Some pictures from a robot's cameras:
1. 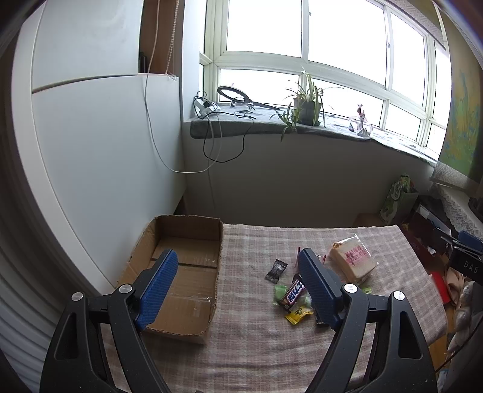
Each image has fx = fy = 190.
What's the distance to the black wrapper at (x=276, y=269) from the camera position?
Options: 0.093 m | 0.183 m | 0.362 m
0.362 m
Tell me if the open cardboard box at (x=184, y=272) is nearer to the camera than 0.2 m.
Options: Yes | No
No
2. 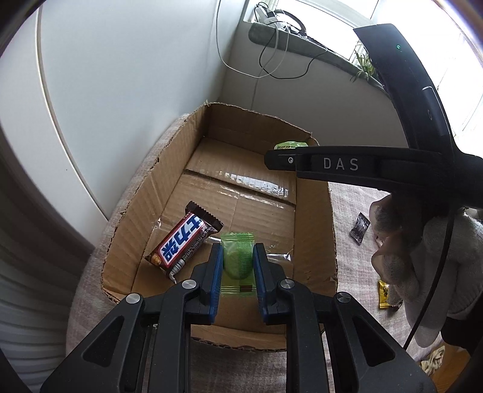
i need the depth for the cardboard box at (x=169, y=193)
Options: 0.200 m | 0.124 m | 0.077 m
0.200 m
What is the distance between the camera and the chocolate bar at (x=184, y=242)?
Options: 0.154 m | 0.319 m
0.154 m
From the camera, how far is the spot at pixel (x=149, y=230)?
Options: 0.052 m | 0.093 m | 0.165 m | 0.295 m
0.165 m
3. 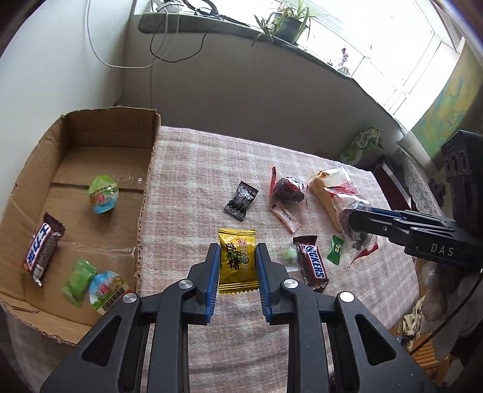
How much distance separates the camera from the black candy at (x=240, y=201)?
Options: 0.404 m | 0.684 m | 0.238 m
0.238 m
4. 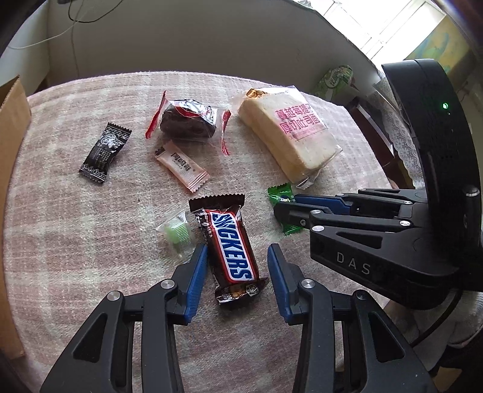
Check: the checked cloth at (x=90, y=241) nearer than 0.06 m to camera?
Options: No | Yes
No
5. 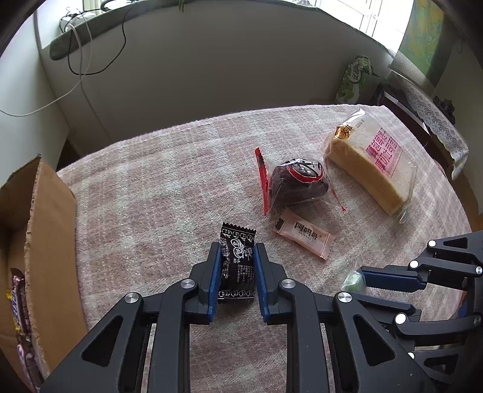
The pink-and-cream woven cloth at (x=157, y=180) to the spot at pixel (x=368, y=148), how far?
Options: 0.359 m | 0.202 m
0.202 m
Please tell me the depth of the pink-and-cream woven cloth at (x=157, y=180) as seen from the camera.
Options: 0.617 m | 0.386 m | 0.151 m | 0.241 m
0.151 m
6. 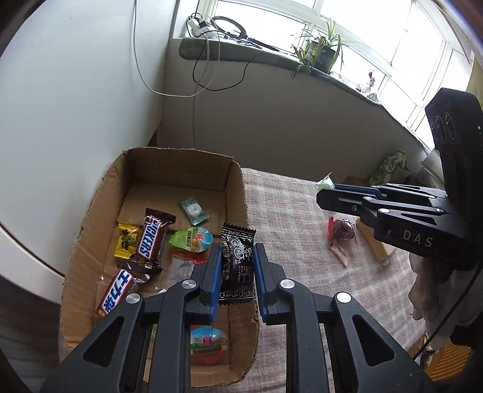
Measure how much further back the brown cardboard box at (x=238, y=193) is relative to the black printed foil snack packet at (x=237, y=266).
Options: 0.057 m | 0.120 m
0.120 m
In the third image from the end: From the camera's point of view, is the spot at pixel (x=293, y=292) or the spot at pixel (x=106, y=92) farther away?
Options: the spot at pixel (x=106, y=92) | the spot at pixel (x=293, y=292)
the spot at pixel (x=106, y=92)
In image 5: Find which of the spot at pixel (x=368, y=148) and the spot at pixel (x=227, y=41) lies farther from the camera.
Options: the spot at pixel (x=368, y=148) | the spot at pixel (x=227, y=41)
the spot at pixel (x=227, y=41)
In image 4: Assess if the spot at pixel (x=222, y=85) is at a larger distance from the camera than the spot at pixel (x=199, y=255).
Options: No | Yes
Yes
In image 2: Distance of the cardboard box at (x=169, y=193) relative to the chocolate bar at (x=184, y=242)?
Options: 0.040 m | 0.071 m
0.071 m
